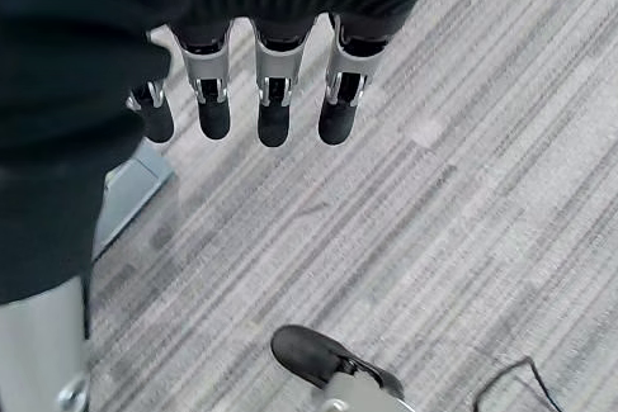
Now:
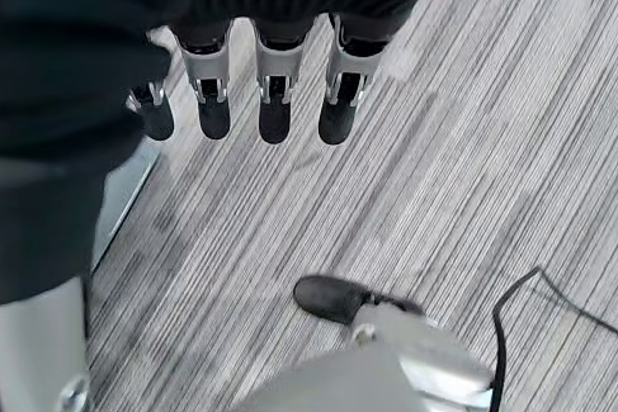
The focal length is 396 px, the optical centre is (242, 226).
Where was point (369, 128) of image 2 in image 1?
[382, 188]
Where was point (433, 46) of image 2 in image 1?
[460, 119]
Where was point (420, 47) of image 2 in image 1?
[447, 118]
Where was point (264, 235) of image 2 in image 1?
[255, 273]
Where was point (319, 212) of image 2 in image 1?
[314, 261]
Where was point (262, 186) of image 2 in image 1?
[262, 224]
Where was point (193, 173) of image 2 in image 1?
[199, 198]
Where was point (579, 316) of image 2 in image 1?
out of view
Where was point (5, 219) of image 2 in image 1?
on the gripper
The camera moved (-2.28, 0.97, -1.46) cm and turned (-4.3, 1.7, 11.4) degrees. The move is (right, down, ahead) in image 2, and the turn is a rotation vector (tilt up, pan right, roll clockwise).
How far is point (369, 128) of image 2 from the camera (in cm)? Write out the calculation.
Same point in image 1: (382, 188)
Lens distortion: small
With the camera's turn undone = (382, 188) rotated by (4.3, -1.7, -11.4) degrees = (357, 132)
Disparity in x = 357 - 369 = -12 px
Pixels from centre = 357 - 242 = 115 px
Depth = (focal length * move right - pixels from centre * move ahead) / disparity = (396 * (-2.28) - 115 * (-1.46)) / (-12) = (-902.88 - (-167.9)) / (-12) = -734.98 / (-12) = 61.2 cm
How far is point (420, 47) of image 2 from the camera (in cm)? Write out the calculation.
Same point in image 1: (447, 118)
Lens distortion: small
With the camera's turn undone = (447, 118) rotated by (4.3, -1.7, -11.4) degrees = (409, 49)
Disparity in x = 409 - 420 = -11 px
Pixels from centre = 409 - 242 = 167 px
Depth = (focal length * move right - pixels from centre * move ahead) / disparity = (396 * (-2.28) - 167 * (-1.46)) / (-11) = (-902.88 - (-243.82)) / (-11) = -659.06 / (-11) = 59.9 cm
